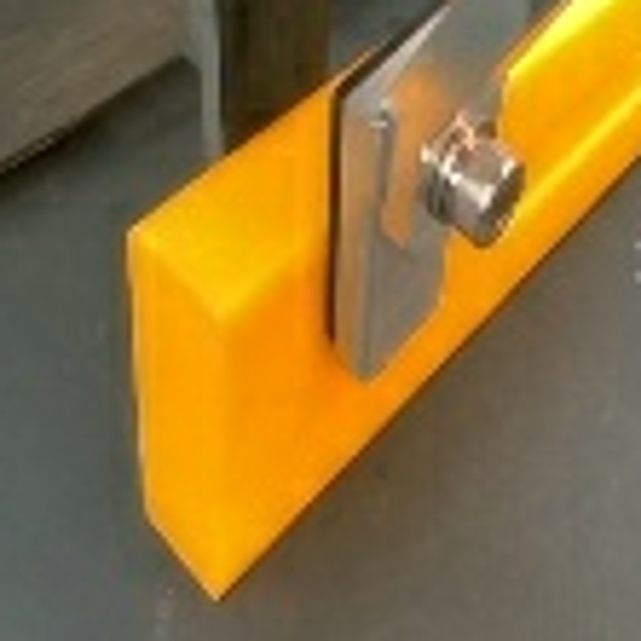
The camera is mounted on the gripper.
Would the spot at (499, 435) be farther from the viewpoint than the spot at (256, 228)? Return a boolean.
Answer: True
I want the one farther from the camera, the spot at (349, 539) or the spot at (49, 95).
Answer: spot at (49, 95)
How far is the spot at (49, 83) from me, looking through this camera in inches? Just the number.
Answer: 8.2
Can you tell how far the spot at (291, 89) is from the camera in inches? Just the number.
Answer: 6.6
